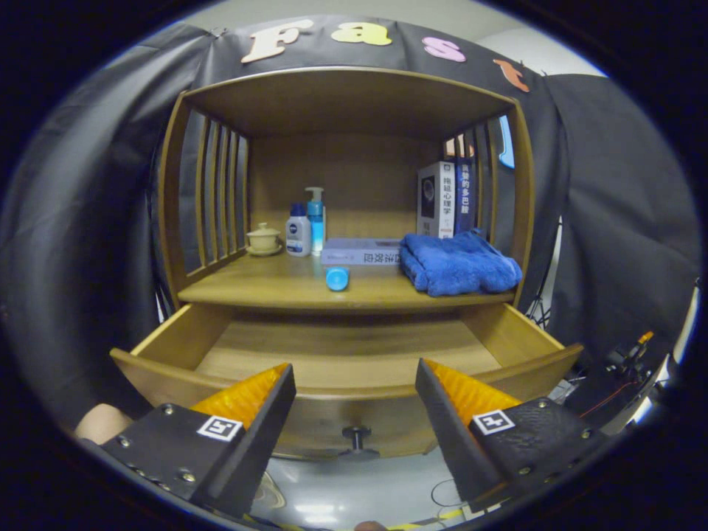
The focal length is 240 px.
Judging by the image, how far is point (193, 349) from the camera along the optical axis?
0.971 feet

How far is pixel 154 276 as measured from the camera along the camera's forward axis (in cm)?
61.0

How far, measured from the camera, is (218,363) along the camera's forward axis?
1.031 feet

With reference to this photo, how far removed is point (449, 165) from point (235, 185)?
0.49 meters

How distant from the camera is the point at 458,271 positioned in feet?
1.00

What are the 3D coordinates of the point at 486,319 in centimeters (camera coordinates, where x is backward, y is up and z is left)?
(-36.8, -10.6, -23.2)

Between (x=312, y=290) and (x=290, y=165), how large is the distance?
442 mm

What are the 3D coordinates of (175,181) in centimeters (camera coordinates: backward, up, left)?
(-28.4, 15.8, 28.3)

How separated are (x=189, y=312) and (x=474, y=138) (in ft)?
2.15

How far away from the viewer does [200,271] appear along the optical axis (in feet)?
1.26

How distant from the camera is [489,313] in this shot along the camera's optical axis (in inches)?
14.26

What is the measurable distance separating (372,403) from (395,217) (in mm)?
570

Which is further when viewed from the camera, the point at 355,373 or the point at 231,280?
the point at 231,280

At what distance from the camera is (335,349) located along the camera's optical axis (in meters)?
0.37

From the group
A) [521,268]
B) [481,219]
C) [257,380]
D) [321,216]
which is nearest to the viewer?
[257,380]

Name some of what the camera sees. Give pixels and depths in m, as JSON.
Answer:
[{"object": "drawer", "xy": [349, 353], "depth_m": 0.365}, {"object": "cup", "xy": [264, 239], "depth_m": 0.542}, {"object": "small blue-capped bottle", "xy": [337, 278], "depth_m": 0.335}, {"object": "folded blue towel", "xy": [461, 265], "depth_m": 0.309}, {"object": "cabinet", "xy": [349, 96], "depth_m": 0.337}, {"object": "flat book", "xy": [361, 252], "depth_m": 0.488}]

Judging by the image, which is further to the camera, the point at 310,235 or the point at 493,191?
the point at 310,235

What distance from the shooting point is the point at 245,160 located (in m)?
0.55
